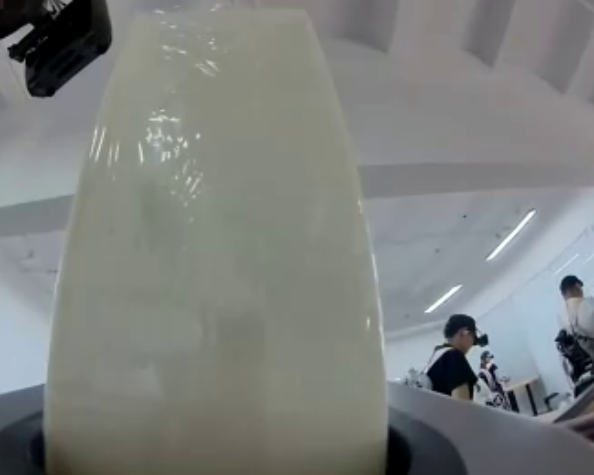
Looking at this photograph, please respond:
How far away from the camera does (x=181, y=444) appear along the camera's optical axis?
0.06m

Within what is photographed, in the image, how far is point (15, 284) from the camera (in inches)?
92.84

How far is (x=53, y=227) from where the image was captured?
1012 millimetres

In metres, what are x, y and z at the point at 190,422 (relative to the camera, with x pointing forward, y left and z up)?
(0.061, 0.025, -0.050)

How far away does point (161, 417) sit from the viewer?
0.06 metres

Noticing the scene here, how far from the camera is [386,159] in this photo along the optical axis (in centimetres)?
130.6

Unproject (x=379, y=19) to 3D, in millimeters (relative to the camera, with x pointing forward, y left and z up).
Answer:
(2013, -784, 1779)

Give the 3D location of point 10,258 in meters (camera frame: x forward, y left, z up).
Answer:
(2.294, 3.561, -0.298)

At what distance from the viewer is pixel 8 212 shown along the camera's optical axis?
0.85 m

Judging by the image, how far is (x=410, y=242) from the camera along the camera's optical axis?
516.2cm

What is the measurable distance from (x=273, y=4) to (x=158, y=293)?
2399 millimetres

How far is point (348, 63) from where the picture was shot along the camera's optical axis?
196.1 cm

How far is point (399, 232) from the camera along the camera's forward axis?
482.7 cm

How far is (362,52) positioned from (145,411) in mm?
2668
